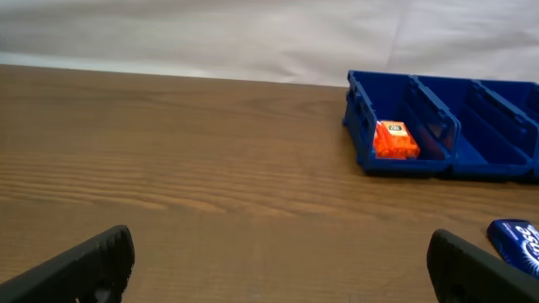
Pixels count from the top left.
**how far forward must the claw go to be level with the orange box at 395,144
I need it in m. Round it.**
0.27 m.

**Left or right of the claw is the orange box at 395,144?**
Right.

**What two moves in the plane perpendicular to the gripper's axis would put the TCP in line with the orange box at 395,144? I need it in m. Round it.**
Right by 0.13 m; down by 0.10 m.

